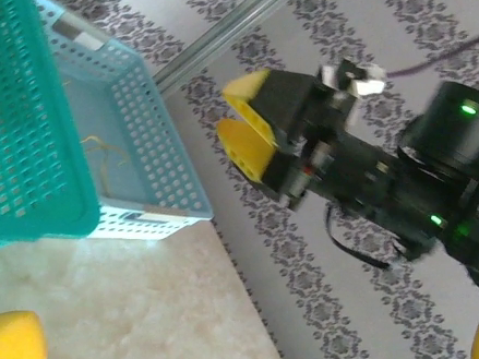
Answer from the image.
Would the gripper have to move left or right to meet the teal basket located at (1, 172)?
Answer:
left
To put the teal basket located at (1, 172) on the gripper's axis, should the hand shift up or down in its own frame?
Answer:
down
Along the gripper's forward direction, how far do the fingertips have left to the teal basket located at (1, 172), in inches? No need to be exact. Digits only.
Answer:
10
